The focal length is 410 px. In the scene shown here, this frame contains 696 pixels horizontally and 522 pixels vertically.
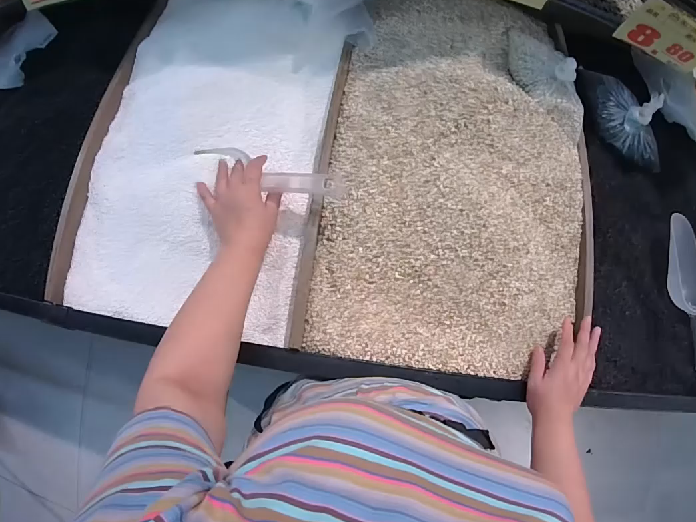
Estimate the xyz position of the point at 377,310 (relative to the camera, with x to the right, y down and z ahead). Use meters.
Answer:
(0.041, 0.067, 0.560)

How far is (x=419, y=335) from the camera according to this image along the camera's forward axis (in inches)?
21.51

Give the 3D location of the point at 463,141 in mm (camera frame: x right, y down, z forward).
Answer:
(169, -179, 572)

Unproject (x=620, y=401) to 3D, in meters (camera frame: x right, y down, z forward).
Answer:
(0.421, 0.201, 0.499)

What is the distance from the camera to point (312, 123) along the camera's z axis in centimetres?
60.7

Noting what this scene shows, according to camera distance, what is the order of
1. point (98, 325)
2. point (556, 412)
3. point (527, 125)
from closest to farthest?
point (556, 412) < point (98, 325) < point (527, 125)

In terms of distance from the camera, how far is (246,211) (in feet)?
1.594

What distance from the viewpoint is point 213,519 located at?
17.5 centimetres

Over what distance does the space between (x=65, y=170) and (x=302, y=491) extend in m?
0.652

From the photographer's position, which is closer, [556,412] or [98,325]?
[556,412]

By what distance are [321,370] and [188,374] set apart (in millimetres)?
215

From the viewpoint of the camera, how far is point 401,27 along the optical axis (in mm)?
622

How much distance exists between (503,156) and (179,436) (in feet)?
1.834

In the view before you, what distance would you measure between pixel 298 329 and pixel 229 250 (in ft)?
0.458

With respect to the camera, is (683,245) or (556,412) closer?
(556,412)

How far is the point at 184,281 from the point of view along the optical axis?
1.769 ft

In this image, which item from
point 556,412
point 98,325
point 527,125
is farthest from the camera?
point 527,125

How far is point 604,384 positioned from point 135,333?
28.17 inches

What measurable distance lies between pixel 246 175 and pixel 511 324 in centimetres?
41.3

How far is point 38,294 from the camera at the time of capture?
1.699ft

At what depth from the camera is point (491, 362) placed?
21.02 inches

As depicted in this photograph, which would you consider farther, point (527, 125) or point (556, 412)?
point (527, 125)

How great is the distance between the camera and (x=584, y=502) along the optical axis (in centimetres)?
36.8
